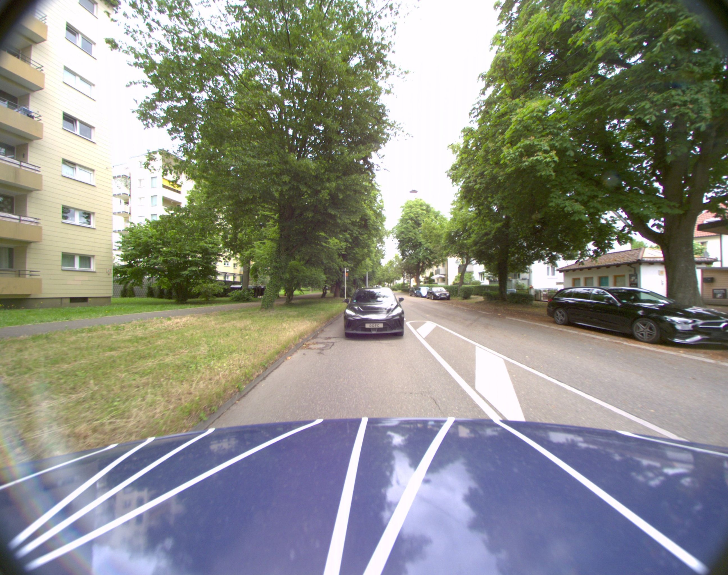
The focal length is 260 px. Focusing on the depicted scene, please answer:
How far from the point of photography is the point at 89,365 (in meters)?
4.28

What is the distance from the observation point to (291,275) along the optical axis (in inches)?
611

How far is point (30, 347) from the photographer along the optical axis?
564 centimetres

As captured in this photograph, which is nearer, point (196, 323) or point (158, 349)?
point (158, 349)

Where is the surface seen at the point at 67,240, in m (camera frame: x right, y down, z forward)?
(-16.78, -2.80, 14.41)

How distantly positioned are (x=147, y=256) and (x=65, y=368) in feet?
52.0

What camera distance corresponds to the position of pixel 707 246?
102ft

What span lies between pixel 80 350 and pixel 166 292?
20645 millimetres

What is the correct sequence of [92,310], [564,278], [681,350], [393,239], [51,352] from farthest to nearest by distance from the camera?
[393,239] → [564,278] → [92,310] → [681,350] → [51,352]

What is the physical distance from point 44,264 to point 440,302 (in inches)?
1012

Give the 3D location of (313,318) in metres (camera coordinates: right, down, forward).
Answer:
(-2.31, 1.26, 11.33)

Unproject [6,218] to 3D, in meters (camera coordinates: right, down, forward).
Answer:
(-16.68, -3.36, 11.87)

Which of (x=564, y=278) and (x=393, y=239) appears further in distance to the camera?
(x=393, y=239)

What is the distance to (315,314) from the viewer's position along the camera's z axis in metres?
12.9

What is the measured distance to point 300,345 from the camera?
706cm

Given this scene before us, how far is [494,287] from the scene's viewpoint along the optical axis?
92.9ft

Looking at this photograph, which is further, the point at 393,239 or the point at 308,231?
the point at 393,239

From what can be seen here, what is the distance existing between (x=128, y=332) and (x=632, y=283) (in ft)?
86.3

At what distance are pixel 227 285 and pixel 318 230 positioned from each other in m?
22.9

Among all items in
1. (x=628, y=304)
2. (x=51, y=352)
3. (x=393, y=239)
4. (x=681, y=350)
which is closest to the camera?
(x=51, y=352)

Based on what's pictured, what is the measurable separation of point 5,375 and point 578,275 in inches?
1131

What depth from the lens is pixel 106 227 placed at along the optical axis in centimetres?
1614

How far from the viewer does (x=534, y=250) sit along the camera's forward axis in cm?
1657
